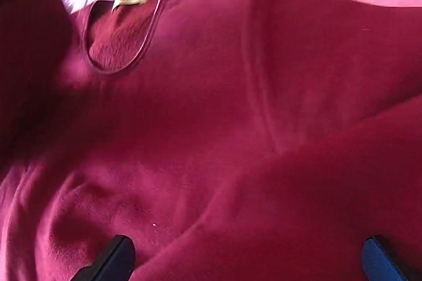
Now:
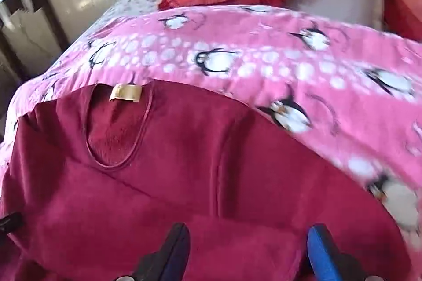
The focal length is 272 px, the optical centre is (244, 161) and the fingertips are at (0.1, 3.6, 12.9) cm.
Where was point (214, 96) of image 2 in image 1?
out of view
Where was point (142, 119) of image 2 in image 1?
[152, 15]
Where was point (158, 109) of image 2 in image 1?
out of view
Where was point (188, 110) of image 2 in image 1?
out of view
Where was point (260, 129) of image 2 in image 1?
out of view
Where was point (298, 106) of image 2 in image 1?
out of view
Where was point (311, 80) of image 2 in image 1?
out of view
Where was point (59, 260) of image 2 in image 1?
[60, 184]
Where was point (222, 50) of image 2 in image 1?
out of view
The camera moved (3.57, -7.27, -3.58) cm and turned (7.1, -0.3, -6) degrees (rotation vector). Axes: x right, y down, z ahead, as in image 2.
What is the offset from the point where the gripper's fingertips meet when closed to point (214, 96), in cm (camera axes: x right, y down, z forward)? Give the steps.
Match in image 1: out of view, so can't triangulate
Depth ≈ 24.2 cm
Right of the camera ≈ -2.7 cm
Down from the camera ≈ -6.0 cm
From the fingertips = (right, down, depth) - fingertips = (-2.7, -6.0, 24.2) - (0.1, 3.6, 12.9) = (-2.8, -9.6, 11.3) cm
Would closing now pinch that exact spot? no
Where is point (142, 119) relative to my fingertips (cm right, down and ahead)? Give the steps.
Match in image 1: (152, 15)
Lens distortion: too large to triangulate
Depth ≈ 26.1 cm
Right of the camera ≈ -10.4 cm
Down from the camera ≈ -4.3 cm
From the fingertips = (right, down, depth) - fingertips = (-10.4, -4.3, 26.1) - (0.1, 3.6, 12.9) = (-10.5, -7.9, 13.2) cm
Would closing now pinch that exact spot? no
